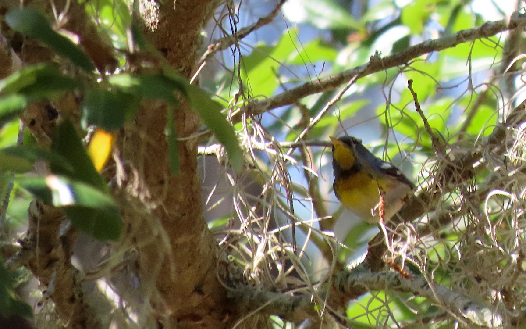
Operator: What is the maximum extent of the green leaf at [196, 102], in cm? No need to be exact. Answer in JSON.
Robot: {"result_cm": 9}
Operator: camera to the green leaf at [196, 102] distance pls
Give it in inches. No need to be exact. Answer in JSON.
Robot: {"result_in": 18}
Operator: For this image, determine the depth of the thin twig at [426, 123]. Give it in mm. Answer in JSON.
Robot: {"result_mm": 697}
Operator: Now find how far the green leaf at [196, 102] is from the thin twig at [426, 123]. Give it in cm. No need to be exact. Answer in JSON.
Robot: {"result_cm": 29}
